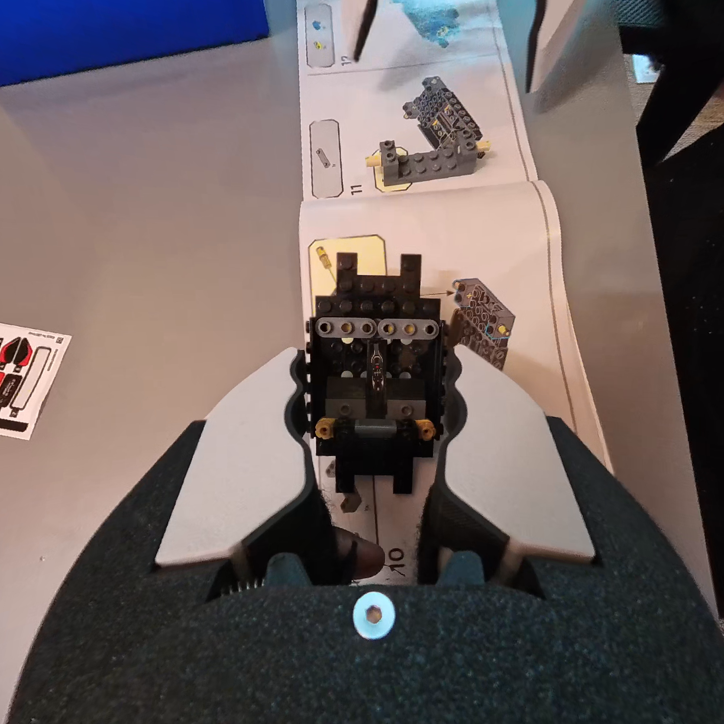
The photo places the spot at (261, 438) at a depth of 8.6 cm.
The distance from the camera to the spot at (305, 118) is 21.3 cm.
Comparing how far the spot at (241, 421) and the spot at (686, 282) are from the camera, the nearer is the spot at (241, 421).
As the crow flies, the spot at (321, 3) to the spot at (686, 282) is 28.3 cm.
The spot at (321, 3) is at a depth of 23.9 cm.
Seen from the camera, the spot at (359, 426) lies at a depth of 13.3 cm.
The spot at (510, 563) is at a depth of 6.1 cm.
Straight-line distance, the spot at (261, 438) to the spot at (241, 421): 1.0 cm.
